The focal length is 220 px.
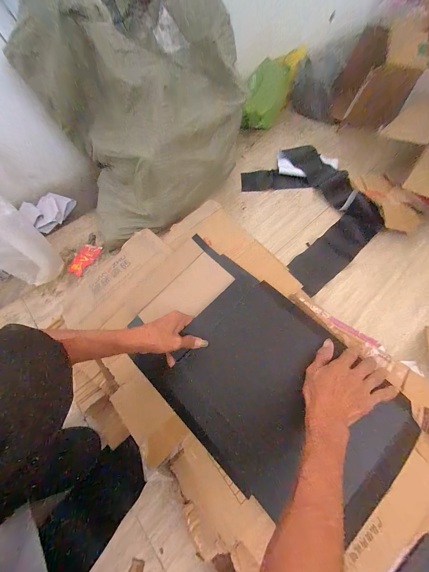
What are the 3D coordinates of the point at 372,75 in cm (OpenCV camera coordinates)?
(56.2, -74.9, 79.2)

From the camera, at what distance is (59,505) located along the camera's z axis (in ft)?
1.339

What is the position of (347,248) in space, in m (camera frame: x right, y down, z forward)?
(0.396, -0.111, 0.665)

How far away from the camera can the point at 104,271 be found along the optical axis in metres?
0.543

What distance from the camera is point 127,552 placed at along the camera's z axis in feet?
1.306

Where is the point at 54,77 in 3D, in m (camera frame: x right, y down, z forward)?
(-0.405, -0.527, 0.565)

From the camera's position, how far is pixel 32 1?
43.5 cm

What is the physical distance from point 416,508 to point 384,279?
1.604 ft

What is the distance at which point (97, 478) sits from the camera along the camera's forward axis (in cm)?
43.2

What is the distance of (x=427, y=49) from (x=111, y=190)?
3.831ft

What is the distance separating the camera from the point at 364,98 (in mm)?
827

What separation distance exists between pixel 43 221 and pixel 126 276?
514 millimetres

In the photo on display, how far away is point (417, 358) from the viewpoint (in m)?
0.518

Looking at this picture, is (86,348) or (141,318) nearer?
(86,348)

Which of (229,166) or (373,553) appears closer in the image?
(373,553)

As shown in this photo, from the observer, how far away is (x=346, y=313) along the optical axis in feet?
1.947

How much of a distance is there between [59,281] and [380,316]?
910 mm

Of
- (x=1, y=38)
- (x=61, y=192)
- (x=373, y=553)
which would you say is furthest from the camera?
(x=61, y=192)

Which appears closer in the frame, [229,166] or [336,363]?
[336,363]

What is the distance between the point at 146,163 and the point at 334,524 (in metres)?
0.775

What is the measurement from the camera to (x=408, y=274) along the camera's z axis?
63.1 cm

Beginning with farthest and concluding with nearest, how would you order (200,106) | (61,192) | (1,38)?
(61,192) > (1,38) > (200,106)

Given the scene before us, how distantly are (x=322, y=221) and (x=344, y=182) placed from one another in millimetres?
166
